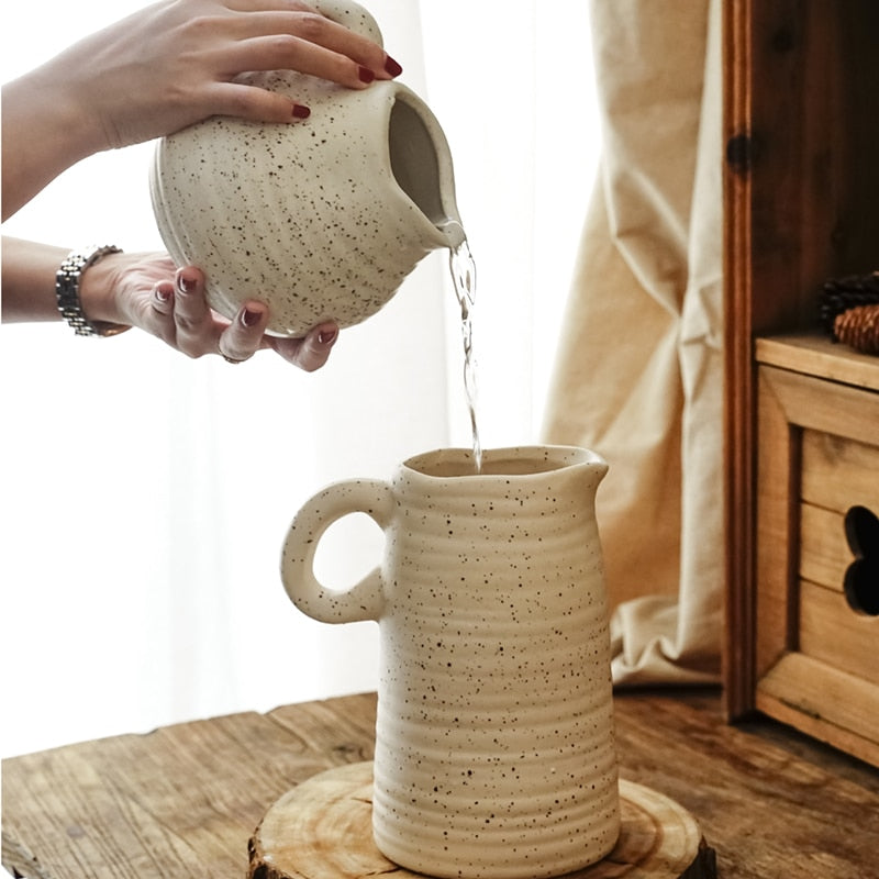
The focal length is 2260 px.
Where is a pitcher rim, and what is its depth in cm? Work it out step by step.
Pixel: (504, 454)
Endpoints: (401, 465), (603, 458)
Size in the image = sqrt((603 - 401)^2 + (465 - 458)^2) = 202 px
Actual size ≈ 11.4 cm
Distance from the camera = focal length * actual size / size in the image = 2260 * 11.4 / 202 = 127.5 cm
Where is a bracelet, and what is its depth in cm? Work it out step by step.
Pixel: (73, 291)
Endpoints: (77, 251), (87, 335)
Size in the image = sqrt((87 - 77)^2 + (335 - 251)^2) = 85 px
Actual size ≈ 5.7 cm
Distance from the camera = focal length * actual size / size in the image = 2260 * 5.7 / 85 = 151.6 cm
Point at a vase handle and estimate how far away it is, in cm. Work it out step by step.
Pixel: (308, 547)
Endpoints: (321, 621), (348, 480)
Size in the image = sqrt((348 - 321)^2 + (621 - 480)^2) = 144 px
Actual size ≈ 7.9 cm
Distance from the camera = focal length * actual size / size in the image = 2260 * 7.9 / 144 = 124.0 cm
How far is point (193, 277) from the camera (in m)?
1.215
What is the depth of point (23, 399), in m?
1.869
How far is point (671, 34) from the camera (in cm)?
167.2
